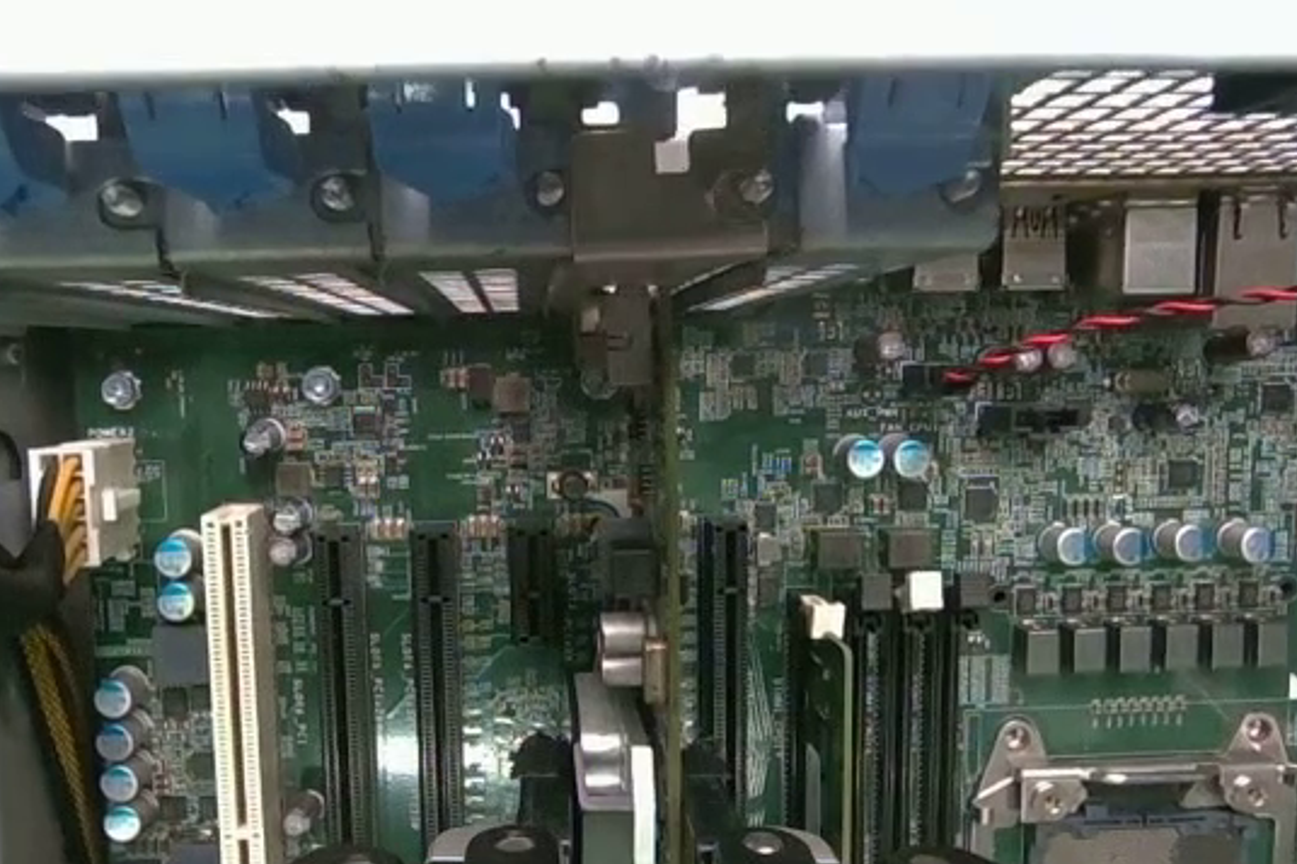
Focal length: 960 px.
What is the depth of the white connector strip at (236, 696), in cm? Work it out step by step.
Actual size ~ 1.3 cm
Edges: (211, 698), (274, 695)
Size in pixels = sqrt((274 - 211)**2 + (698 - 695)**2) = 63 px
Depth = focal length * actual size / size in pixels = 960 * 1.3 / 63 = 19.8 cm
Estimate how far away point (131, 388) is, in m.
0.199
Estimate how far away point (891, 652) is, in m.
0.206
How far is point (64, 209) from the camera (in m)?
0.090
